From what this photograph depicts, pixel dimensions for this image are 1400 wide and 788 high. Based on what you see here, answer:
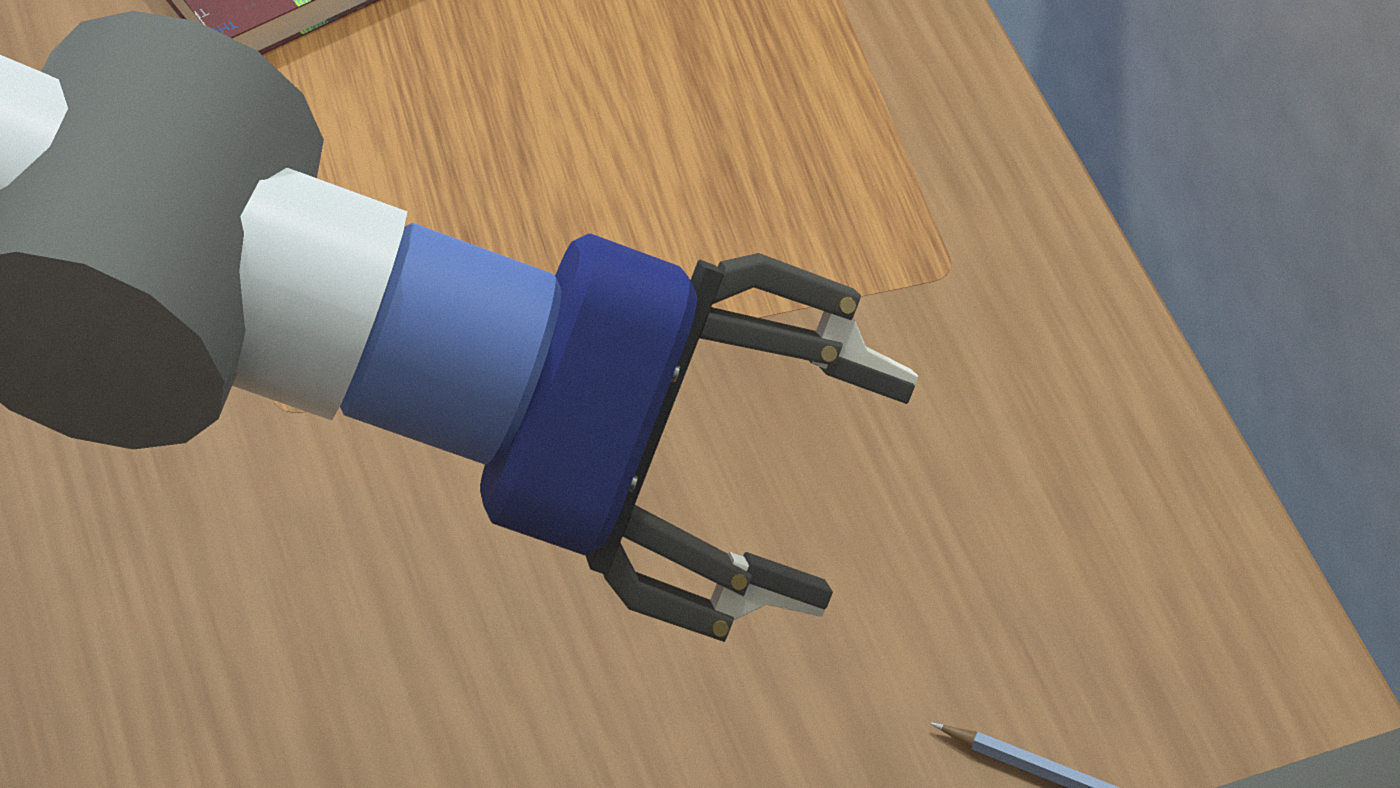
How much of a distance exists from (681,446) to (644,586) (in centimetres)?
21.7

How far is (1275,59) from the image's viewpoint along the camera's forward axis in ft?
5.142

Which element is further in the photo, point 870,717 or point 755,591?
point 870,717

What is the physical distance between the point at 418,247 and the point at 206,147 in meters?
0.065

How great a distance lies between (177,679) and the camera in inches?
39.04

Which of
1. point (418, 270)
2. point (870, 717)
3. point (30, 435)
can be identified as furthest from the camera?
point (30, 435)

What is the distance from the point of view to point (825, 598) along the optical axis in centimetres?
84.8

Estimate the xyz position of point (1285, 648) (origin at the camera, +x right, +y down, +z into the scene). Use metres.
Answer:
(0.204, 0.089, 1.004)

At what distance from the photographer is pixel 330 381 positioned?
79.8 centimetres

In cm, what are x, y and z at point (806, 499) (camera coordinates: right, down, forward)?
(3.9, 3.8, 104.0)

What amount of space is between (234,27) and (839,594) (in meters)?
0.351

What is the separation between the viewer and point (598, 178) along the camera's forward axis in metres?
1.132

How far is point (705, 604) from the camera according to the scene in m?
0.848

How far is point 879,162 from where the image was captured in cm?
113.9

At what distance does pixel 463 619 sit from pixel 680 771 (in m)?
0.097

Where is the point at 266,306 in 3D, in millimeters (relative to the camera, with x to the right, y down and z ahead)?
(-119, -24, 787)

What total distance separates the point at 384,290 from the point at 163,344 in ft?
0.206

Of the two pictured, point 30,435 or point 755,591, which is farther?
point 30,435

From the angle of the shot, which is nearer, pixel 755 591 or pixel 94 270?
pixel 94 270

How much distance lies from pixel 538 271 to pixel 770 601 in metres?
0.120

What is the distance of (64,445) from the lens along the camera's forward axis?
1.051 meters

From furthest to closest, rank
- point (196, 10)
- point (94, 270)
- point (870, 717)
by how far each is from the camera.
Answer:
point (196, 10) → point (870, 717) → point (94, 270)

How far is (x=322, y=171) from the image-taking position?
1.133 m
